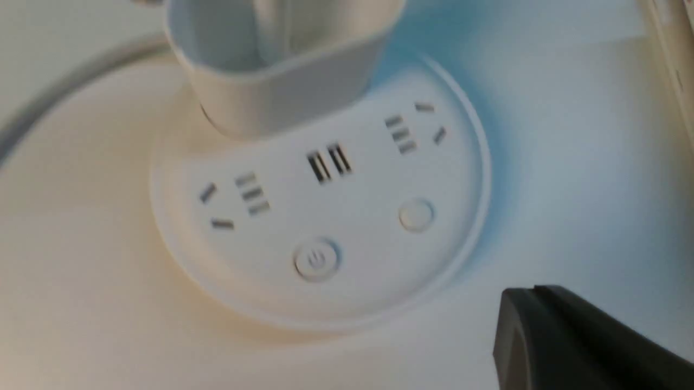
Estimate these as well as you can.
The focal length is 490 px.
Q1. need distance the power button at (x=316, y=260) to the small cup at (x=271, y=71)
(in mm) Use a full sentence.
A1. The small cup at (x=271, y=71) lies at a distance from the power button at (x=316, y=260) of about 72 millimetres.

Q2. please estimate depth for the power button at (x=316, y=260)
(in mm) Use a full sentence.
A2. The power button at (x=316, y=260) sits 178 millimetres from the camera.

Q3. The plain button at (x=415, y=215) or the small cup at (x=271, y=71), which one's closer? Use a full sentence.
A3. Of the two, the small cup at (x=271, y=71) and the plain button at (x=415, y=215), the one nearest the camera is the small cup.

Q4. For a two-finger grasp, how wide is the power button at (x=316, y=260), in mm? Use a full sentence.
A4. From the image, the width of the power button at (x=316, y=260) is estimated at 16 millimetres.

